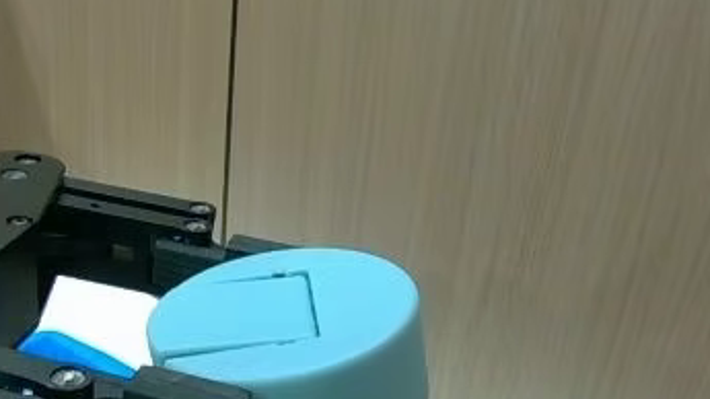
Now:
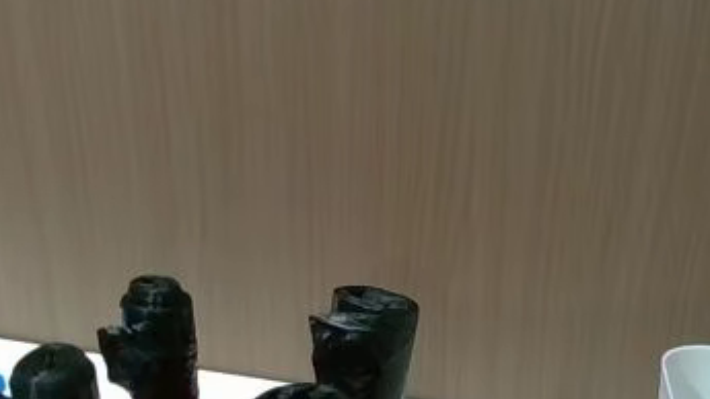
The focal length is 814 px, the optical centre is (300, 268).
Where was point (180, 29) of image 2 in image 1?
[512, 74]
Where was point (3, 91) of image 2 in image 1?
[294, 95]
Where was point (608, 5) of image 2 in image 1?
out of view
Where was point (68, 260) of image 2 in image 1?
hidden
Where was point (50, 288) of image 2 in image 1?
hidden
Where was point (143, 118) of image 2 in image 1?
[442, 162]
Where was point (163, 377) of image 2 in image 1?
out of view
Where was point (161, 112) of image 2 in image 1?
[465, 161]
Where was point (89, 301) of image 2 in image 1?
hidden
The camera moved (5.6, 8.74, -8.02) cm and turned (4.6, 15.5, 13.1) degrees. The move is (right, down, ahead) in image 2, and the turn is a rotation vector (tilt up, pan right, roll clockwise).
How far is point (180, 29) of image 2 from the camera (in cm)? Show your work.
Same point in image 1: (512, 74)
Lens distortion: small
With the camera's turn undone = (512, 74) rotated by (-4.6, -15.5, -13.1) degrees = (248, 129)
Disparity in y = 129 - 29 = 100 px
Pixels from centre = 129 - 268 = -139 px
Depth = (focal length * move down - pixels from centre * move ahead) / disparity = (814 * 8.74 - (-139) * (-8.02)) / 100 = (7114.36 - 1114.78) / 100 = 5999.58 / 100 = 60.0 cm
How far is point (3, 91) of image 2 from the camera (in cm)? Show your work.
Same point in image 1: (294, 95)
Lens distortion: small
With the camera's turn undone = (294, 95) rotated by (-4.6, -15.5, -13.1) degrees = (38, 188)
Disparity in y = 188 - 91 = 97 px
Pixels from centre = 188 - 268 = -80 px
Depth = (focal length * move down - pixels from centre * move ahead) / disparity = (814 * 8.74 - (-80) * (-8.02)) / 97 = (7114.36 - 641.6) / 97 = 6472.76 / 97 = 66.7 cm
